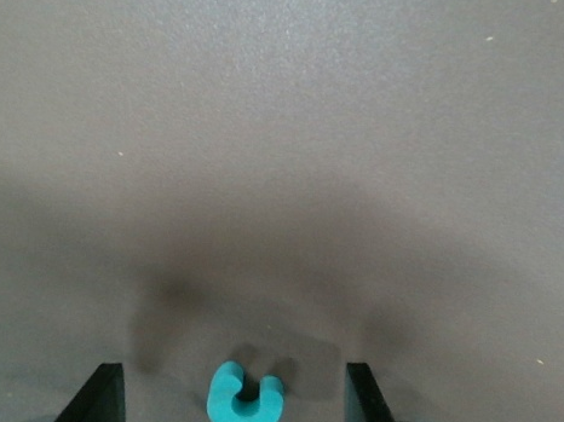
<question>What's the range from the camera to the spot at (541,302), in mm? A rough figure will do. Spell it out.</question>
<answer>One hundred fifty-two millimetres</answer>
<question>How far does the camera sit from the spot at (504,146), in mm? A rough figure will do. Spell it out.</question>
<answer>One hundred forty-three millimetres</answer>
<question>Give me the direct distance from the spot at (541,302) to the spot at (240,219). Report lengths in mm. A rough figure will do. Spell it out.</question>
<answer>One hundred millimetres</answer>
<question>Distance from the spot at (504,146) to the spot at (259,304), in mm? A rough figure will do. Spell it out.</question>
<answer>Eighty-nine millimetres</answer>
